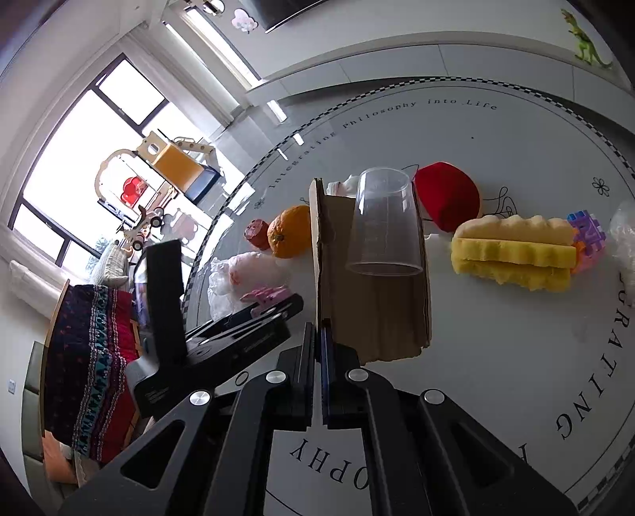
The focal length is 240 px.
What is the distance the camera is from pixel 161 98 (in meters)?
2.219

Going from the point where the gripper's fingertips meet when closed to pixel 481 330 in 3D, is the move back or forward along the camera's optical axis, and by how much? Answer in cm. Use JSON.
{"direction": "forward", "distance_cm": 3.0}

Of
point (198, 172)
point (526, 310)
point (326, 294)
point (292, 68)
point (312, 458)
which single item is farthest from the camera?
point (198, 172)

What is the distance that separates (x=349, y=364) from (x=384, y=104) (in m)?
0.483

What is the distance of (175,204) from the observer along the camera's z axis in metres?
2.296

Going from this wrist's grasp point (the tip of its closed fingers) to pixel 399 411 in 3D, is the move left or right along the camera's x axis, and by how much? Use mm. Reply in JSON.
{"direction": "right", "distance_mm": 22}

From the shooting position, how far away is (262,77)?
1.929 metres

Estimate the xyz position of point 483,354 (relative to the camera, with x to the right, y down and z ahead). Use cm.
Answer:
(12.9, 6.8, 14.9)

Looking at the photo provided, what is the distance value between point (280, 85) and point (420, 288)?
2.116 meters

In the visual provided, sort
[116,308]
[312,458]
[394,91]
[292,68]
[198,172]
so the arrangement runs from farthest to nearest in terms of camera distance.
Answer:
[198,172], [292,68], [116,308], [394,91], [312,458]

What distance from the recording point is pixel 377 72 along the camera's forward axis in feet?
3.340

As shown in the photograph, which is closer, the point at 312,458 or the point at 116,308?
the point at 312,458

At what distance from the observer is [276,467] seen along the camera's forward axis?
0.176m

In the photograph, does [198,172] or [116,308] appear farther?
[198,172]

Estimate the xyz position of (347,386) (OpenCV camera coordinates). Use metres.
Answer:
(0.010, 0.040, 0.075)

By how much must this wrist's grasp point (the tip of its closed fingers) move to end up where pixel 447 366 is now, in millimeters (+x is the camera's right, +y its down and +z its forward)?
(100, 41, 32)

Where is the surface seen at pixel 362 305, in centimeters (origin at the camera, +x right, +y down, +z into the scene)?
(2.4, 2.0, 12.8)

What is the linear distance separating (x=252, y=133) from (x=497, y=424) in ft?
8.441

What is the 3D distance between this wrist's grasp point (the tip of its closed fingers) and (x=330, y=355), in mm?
39

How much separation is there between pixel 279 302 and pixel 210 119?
11.611 ft

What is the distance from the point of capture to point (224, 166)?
1.955 meters

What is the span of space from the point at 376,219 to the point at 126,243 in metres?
2.989

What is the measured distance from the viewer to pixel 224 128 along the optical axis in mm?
2864

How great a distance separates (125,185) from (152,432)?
3209 mm

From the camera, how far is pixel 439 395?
0.064 meters

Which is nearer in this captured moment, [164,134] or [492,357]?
[492,357]

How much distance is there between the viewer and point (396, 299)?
13.1 cm
